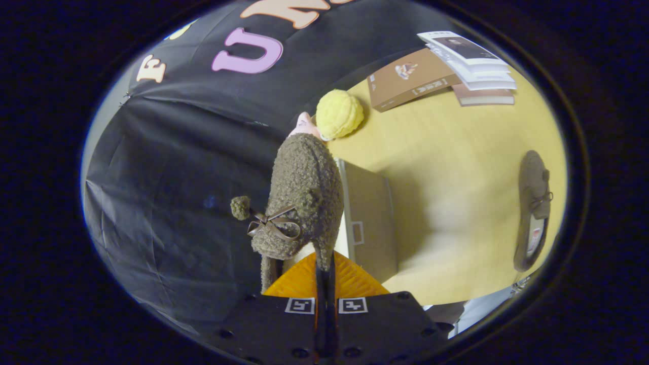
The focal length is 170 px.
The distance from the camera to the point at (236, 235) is 67 cm.
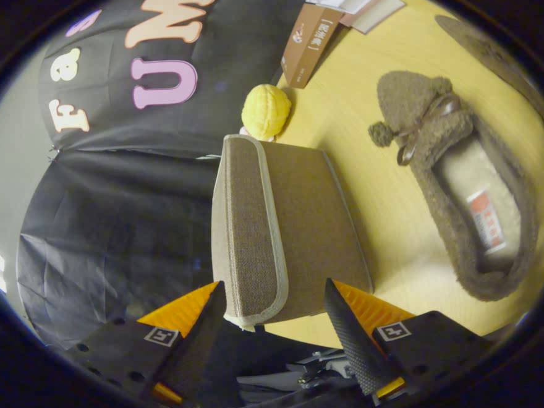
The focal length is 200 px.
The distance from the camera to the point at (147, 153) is 103 cm.
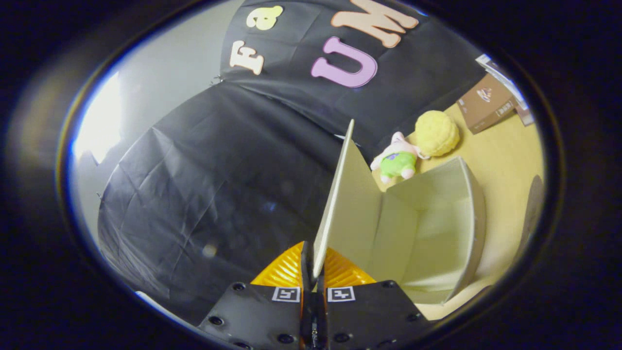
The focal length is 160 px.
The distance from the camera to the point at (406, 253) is 30 cm.
